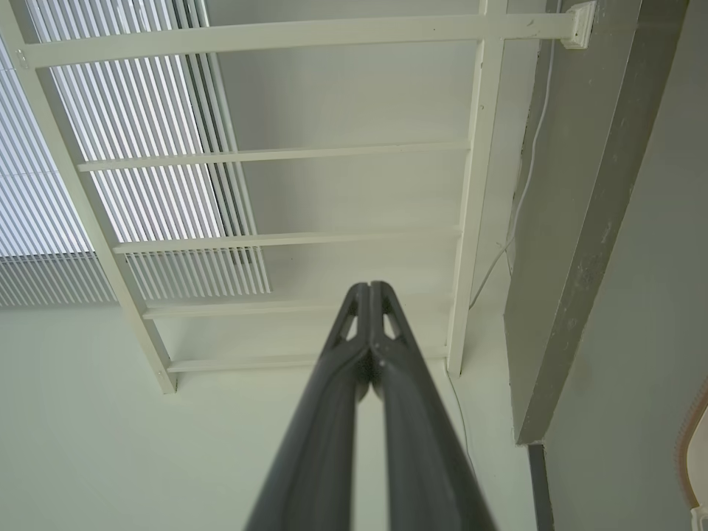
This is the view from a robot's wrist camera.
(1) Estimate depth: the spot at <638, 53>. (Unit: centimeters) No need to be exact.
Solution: I'd say 52 centimeters.
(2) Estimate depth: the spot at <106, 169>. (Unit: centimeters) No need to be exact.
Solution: I'd say 77 centimeters.
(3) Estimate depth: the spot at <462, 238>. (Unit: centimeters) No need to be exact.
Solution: I'd say 84 centimeters.
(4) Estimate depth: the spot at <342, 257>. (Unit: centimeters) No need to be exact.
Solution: I'd say 112 centimeters.
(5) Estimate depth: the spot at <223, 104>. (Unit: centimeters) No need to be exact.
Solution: I'd say 75 centimeters.
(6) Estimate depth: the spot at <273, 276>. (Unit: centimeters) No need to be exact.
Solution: I'd say 113 centimeters.
